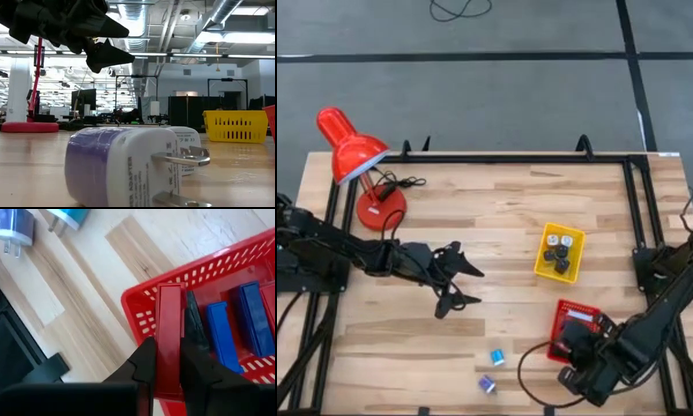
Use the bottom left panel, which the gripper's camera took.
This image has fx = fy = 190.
(1) distance camera the basket at (137, 300)
(A) 6.1 in (B) 3.2 in
Solution: A
(2) Depth-wise, pixel (171, 311) or pixel (75, 290): which comes first?
(A) pixel (171, 311) (B) pixel (75, 290)
Solution: A
(3) Estimate the distance that separates the red bar at (169, 318) and the basket at (137, 300).
(A) 2.5 in (B) 8.7 in (C) 4.7 in
Solution: A
(4) How far into the scene is the red bar at (169, 318), counting from the camera?
(A) 8.2 in (B) 3.8 in
Solution: B
